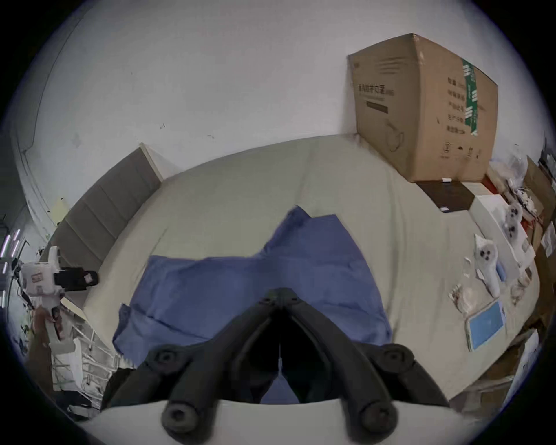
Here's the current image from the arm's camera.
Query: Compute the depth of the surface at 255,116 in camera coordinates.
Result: 84.9cm
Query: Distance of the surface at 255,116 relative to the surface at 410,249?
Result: 99.2cm
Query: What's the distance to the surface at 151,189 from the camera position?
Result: 101.3cm
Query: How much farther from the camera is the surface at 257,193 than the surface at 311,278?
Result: 27.3cm
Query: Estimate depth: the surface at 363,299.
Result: 23.9cm
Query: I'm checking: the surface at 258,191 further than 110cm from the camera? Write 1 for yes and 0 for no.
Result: 0
